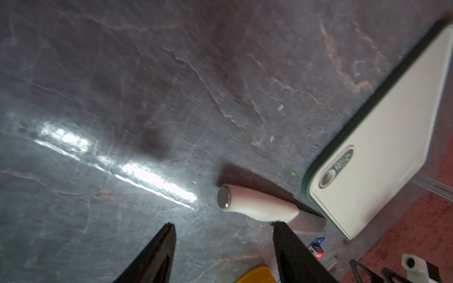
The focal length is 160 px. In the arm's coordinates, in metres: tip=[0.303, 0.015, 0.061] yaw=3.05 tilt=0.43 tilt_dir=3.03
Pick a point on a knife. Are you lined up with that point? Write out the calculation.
Knife: at (262, 206)
Going straight down, the gripper lands at: (199, 175)
Gap right in the image ≈ 0.057 m
Gap up in the image ≈ -0.043 m
Image right, in the arm's axes = (cos(yaw), sin(yaw)) = (cos(3.05), sin(3.05)) = (-0.996, 0.091)
Image up, in the arm's axes = (-sin(yaw), cos(yaw)) = (-0.091, -0.996)
Move = gap right · image right + gap up · image up = 0.057 · (-0.996, 0.091) + (-0.043) · (-0.091, -0.996) = (-0.053, 0.048) m
New position = tip + move = (0.303, 0.015) + (-0.053, 0.048) = (0.250, 0.063) m
Distance to move = √((-0.053)² + 0.048²) = 0.072 m
Lined up (within 0.02 m)? 0.072 ≥ 0.02, so no
